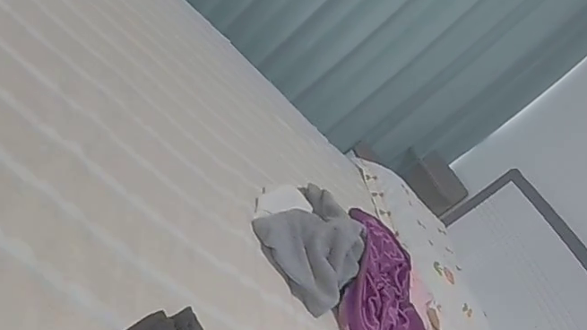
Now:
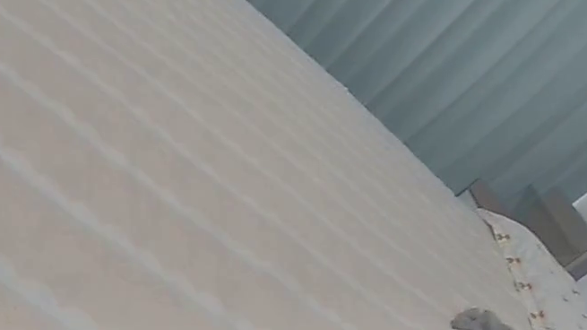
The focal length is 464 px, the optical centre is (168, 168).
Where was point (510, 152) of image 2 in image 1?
[390, 116]
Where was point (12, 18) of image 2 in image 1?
out of view
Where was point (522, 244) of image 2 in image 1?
[387, 181]
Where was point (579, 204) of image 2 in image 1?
[454, 166]
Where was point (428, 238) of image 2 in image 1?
[278, 144]
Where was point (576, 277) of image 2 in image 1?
[444, 219]
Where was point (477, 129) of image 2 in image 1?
[358, 92]
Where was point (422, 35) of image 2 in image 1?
[307, 6]
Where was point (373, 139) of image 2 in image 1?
[244, 76]
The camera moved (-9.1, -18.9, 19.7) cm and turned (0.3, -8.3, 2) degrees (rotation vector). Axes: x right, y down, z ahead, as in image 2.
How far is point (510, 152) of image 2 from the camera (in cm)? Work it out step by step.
Same point in image 1: (390, 116)
Lens distortion: too large to triangulate
Depth by eye ≈ 147.9 cm
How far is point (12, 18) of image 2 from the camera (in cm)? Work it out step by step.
Same point in image 1: out of view, so can't triangulate
Depth by eye ≈ 42.6 cm
